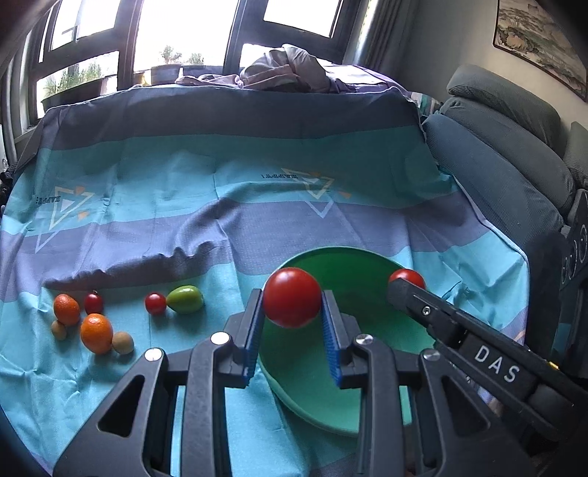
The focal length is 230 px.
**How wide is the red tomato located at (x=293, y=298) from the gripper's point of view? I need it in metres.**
The true width of the red tomato located at (x=293, y=298) is 0.029m.

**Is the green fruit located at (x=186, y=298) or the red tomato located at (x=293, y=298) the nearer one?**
Of the red tomato located at (x=293, y=298) and the green fruit located at (x=186, y=298), the one nearer the lens is the red tomato.

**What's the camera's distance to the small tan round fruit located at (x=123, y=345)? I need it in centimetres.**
Looking through the camera, the small tan round fruit located at (x=123, y=345) is about 16.8cm away.

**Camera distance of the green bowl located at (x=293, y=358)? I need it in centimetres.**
The green bowl located at (x=293, y=358) appears at a camera distance of 21.9cm.

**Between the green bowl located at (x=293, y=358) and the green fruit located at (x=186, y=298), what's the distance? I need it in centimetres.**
The green fruit located at (x=186, y=298) lies at a distance from the green bowl located at (x=293, y=358) of about 13.4cm.

